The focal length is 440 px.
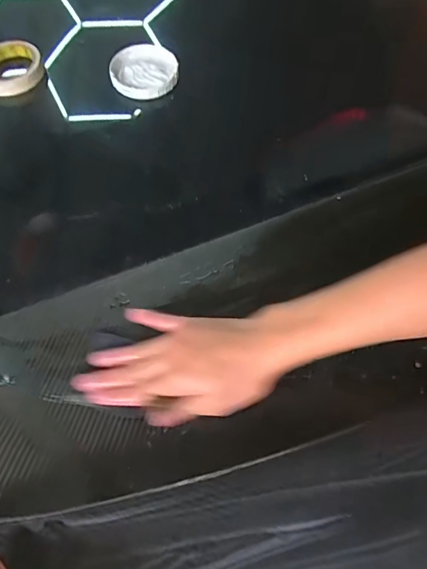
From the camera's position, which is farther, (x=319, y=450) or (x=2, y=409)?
(x=2, y=409)

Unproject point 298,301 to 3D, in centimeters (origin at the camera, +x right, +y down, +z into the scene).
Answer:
(7.3, 1.5, 38.7)

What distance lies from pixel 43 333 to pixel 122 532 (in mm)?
220

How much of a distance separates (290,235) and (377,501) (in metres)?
0.294

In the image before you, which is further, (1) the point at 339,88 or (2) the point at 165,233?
(1) the point at 339,88

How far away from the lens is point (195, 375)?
1.248 feet

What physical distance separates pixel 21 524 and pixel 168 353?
6.72 inches

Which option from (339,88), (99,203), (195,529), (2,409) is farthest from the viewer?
(339,88)

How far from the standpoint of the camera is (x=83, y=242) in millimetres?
546

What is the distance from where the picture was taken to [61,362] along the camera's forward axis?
439 mm

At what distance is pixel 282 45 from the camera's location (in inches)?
50.83

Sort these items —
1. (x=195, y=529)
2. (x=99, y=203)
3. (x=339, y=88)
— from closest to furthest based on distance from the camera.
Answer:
(x=195, y=529) < (x=99, y=203) < (x=339, y=88)

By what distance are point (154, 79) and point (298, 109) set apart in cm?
103.1

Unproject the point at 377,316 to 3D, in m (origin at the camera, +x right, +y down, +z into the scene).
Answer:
(0.129, 0.025, 0.351)

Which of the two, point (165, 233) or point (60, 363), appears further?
point (165, 233)

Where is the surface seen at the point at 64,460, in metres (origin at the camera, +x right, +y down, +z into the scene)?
(-0.129, 0.152, 0.382)

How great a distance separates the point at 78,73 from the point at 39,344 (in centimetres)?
150.5

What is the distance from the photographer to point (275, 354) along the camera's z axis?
37.1 cm

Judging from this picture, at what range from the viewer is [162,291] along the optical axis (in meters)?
0.483

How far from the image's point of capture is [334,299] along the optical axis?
0.364m

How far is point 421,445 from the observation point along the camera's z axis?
13.47 inches

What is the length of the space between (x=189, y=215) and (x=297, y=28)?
912mm

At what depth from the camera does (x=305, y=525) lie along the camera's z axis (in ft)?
1.019
